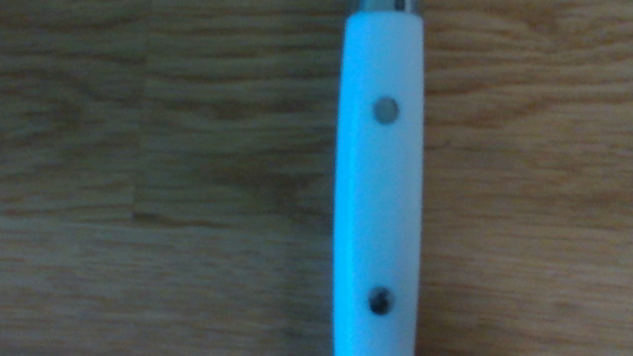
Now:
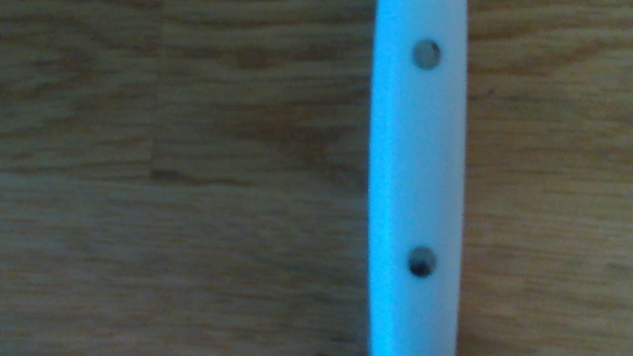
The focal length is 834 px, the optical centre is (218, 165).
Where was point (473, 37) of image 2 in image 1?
[431, 93]
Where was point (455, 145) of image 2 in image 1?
[411, 193]
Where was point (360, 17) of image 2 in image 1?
[328, 73]
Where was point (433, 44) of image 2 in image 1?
[392, 101]
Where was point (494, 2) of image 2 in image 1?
[451, 60]
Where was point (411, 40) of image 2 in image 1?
[372, 97]
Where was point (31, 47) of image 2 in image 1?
[22, 98]
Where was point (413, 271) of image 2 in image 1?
[373, 309]
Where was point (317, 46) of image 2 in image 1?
[288, 99]
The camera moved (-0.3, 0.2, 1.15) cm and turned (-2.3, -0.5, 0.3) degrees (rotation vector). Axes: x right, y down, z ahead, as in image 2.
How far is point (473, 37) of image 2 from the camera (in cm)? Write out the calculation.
In image 1: (431, 93)
Lens distortion: small
Without the rotation = (431, 93) rotated by (2.3, 0.5, -0.3) degrees = (439, 58)
Shift in x = 439 − 473 = -34 px
Pixels from centre = 439 − 218 = 221 px
Depth = (focal length × move right − pixels from centre × move ahead) ÷ shift = (834 × (-0.3) − 221 × 1.15) ÷ (-34) = (-250.2 − 254.15) ÷ (-34) = -504.35 ÷ (-34) = 14.8 cm
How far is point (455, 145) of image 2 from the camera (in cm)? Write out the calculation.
In image 1: (411, 193)
Lens distortion: small
Without the rotation = (411, 193) rotated by (2.3, 0.5, -0.3) degrees = (419, 159)
Shift in x = 419 − 455 = -36 px
Pixels from centre = 419 − 218 = 201 px
Depth = (focal length × move right − pixels from centre × move ahead) ÷ shift = (834 × (-0.3) − 201 × 1.15) ÷ (-36) = (-250.2 − 231.15) ÷ (-36) = -481.35 ÷ (-36) = 13.4 cm
